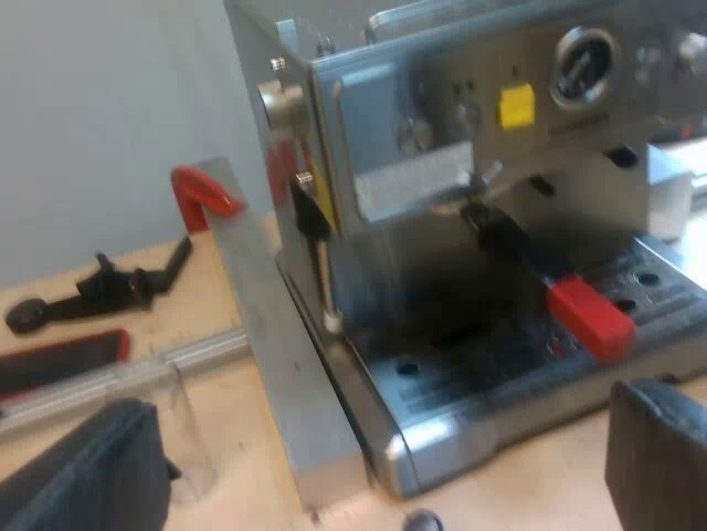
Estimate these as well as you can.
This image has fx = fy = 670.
am i right that the espresso machine seen at x=497, y=144 is further from camera than the spot at x=191, y=443
=> no
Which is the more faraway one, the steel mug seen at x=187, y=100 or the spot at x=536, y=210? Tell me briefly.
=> The camera can't see the steel mug from here.
Locate the drip tray with one point.
=> x=651, y=290
